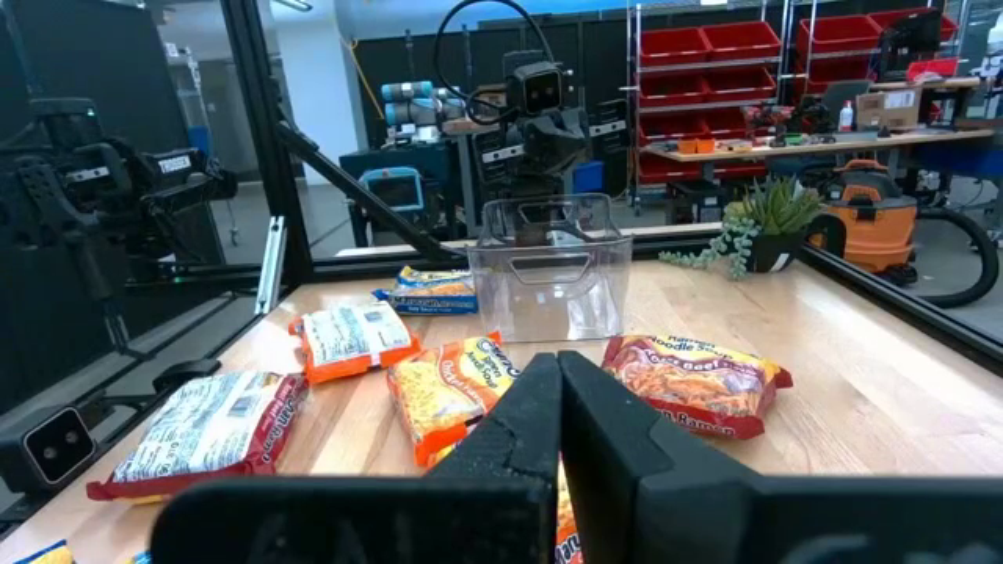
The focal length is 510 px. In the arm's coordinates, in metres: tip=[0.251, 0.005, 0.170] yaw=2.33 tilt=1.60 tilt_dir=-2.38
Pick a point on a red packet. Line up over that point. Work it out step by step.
Red packet: at (688, 376)
Spot straight below the gripper: below the picture
Error right in the picture ≈ 0.110 m
Error up in the picture ≈ 0.231 m
Picture right, in the arm's axes = (cos(yaw), sin(yaw)) = (cos(2.33), sin(2.33)) = (-0.688, 0.725)
Picture up, in the arm's axes = (-sin(yaw), cos(yaw)) = (-0.725, -0.688)
Move = error right × picture right + error up × picture up = 0.110 × (-0.688, 0.725) + 0.231 × (-0.725, -0.688) = (-0.243, -0.079) m
Target = tip + move = (0.251, 0.005) + (-0.243, -0.079) = (0.008, -0.074) m
Length of the move = √((-0.243)² + (-0.079)²) = 0.256 m
Already lined up (within 0.02 m)? 0.256 ≥ 0.02, so no
